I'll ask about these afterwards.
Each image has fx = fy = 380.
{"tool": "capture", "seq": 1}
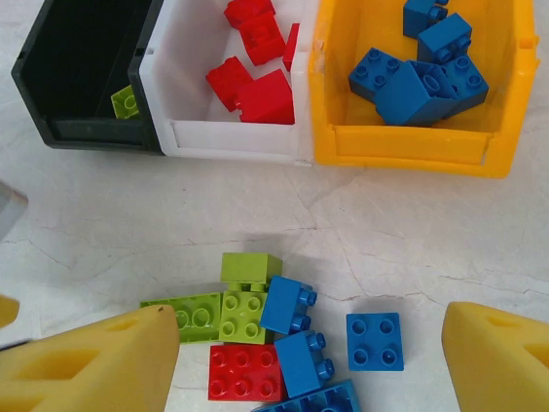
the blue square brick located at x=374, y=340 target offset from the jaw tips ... 2 inches right, 4 inches down and 4 inches forward
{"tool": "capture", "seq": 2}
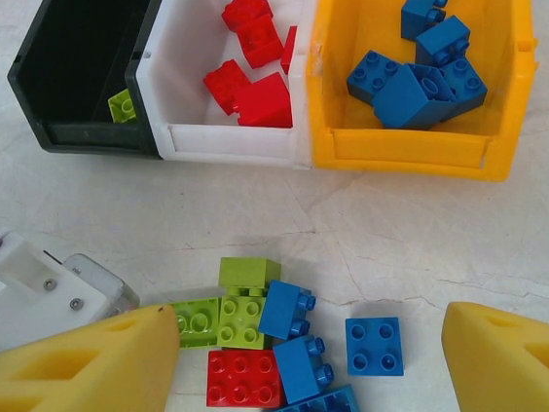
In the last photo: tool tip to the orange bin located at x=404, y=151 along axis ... 6 inches
